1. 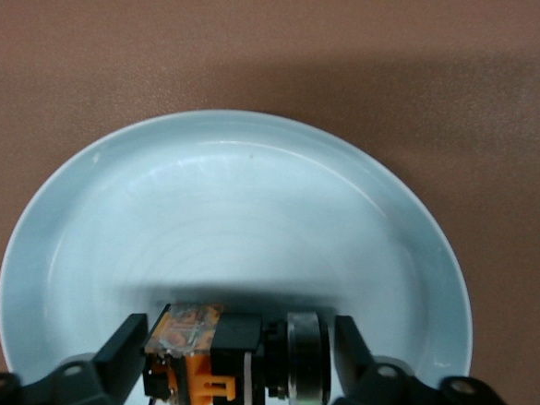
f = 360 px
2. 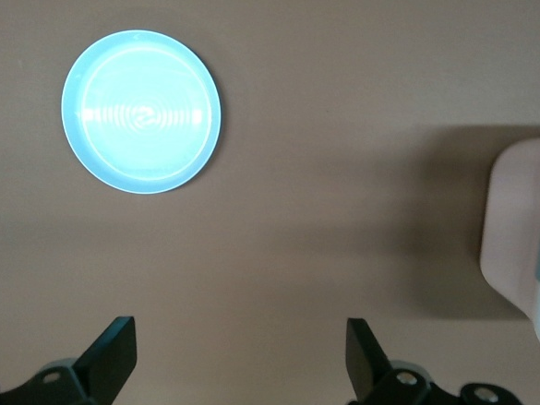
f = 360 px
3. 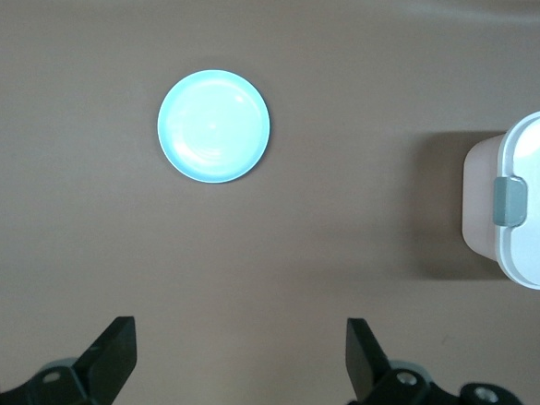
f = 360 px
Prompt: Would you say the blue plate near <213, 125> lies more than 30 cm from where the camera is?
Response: Yes

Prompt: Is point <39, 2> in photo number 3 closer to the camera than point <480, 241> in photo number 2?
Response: No

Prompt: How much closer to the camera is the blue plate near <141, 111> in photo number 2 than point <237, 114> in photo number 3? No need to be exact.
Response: 18 cm

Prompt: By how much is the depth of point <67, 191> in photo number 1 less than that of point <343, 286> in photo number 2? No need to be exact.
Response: 34 cm

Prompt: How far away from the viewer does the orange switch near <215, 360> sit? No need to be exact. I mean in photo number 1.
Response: 12 cm

